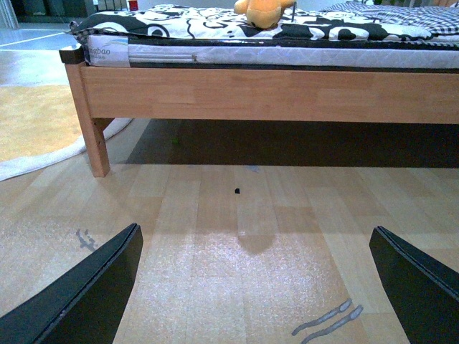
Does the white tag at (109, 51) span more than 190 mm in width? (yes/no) no
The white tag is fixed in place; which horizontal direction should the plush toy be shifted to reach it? left
